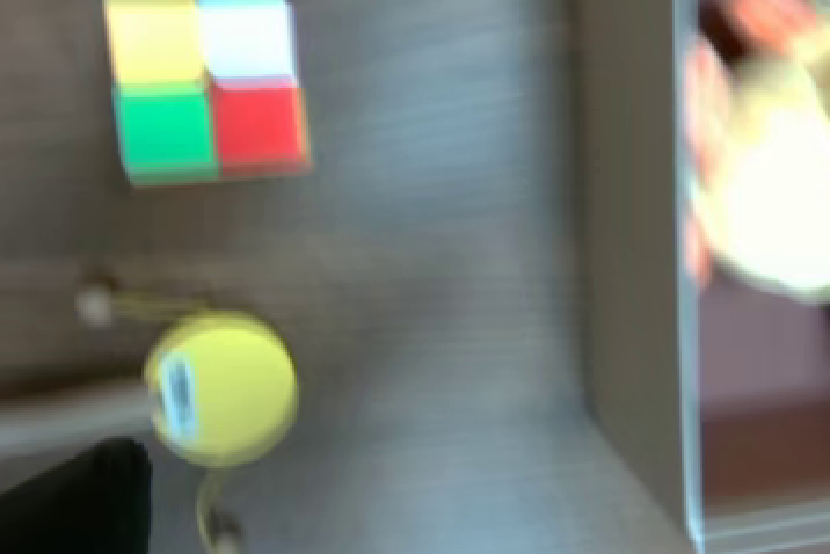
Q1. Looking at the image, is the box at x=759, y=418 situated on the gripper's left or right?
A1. Right.

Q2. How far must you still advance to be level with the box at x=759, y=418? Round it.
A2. 0.17 meters.

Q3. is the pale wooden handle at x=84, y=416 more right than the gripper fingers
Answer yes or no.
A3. No.

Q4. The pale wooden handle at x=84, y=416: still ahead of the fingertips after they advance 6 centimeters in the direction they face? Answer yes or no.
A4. Yes.

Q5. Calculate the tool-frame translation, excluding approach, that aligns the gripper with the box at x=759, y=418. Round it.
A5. 0.10 meters right, then 0.14 meters down.

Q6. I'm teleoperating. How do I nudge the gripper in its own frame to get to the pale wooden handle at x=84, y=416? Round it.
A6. 0.15 meters left, then 0.10 meters down, then 0.12 meters forward.

